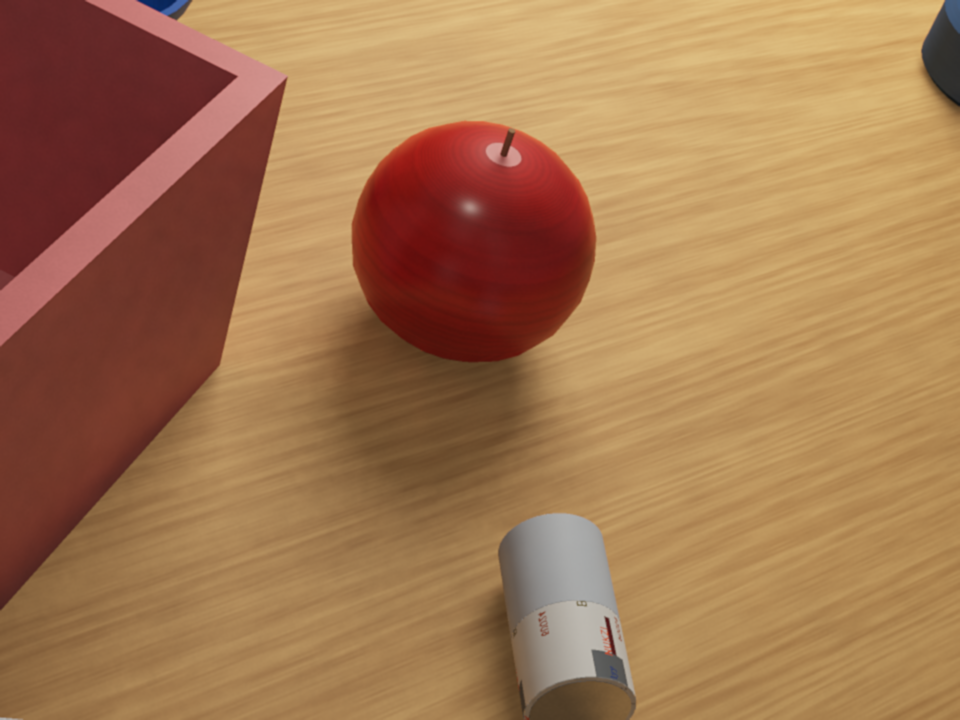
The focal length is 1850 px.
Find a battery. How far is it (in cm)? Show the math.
Location: (564, 621)
Endpoints: (510, 629), (617, 612)
Apparent size = √((617 - 510)² + (629 - 612)²) = 108 px
Physical size ≈ 3.2 cm
Distance from the camera = focal length · physical size / apparent size = 1850 · 3.2 / 108 = 54.8 cm
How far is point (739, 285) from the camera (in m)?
0.723
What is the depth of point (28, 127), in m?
0.576
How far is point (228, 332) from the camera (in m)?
0.630
